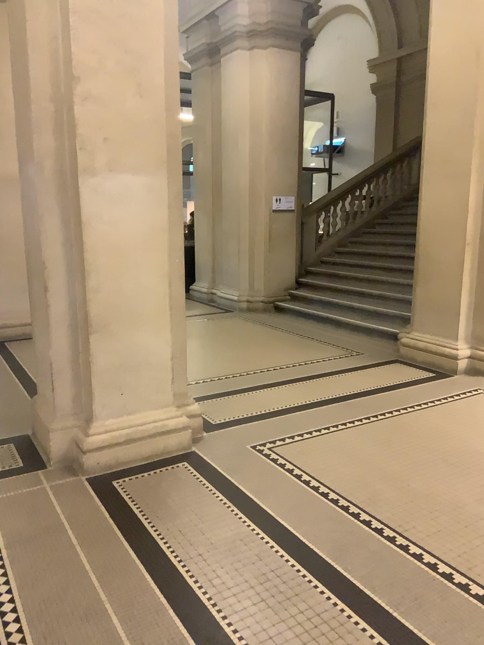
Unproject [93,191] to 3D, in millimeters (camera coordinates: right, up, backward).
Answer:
(-835, 701, -3037)

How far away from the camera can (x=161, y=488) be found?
9.80ft

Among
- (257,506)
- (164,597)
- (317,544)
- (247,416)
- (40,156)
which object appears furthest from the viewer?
(247,416)

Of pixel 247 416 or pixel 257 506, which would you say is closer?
pixel 257 506

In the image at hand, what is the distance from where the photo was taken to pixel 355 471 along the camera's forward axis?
3.19 meters

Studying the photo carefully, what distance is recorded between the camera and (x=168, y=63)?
3215 millimetres

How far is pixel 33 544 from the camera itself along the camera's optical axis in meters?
2.49

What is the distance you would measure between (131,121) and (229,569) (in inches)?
95.2

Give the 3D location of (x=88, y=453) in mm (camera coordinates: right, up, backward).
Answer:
(-910, -823, -3199)

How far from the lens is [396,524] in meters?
2.65

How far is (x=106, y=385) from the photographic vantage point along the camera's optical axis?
3.27 meters

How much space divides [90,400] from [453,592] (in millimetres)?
2138

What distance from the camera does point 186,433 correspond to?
3.55 metres

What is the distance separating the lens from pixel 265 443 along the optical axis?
3.58m

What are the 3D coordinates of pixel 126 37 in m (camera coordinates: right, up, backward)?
(-0.64, 1.54, -2.99)

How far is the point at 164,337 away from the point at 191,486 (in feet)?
3.06

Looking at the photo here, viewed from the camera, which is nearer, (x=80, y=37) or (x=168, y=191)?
(x=80, y=37)

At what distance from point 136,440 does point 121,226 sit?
131cm

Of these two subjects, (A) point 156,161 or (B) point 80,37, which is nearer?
(B) point 80,37

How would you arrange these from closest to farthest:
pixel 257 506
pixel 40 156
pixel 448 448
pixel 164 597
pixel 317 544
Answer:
pixel 164 597 → pixel 317 544 → pixel 257 506 → pixel 40 156 → pixel 448 448

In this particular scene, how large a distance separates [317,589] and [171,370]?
1.74 metres

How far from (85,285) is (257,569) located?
1.78 meters

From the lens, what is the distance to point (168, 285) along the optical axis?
3.42 m
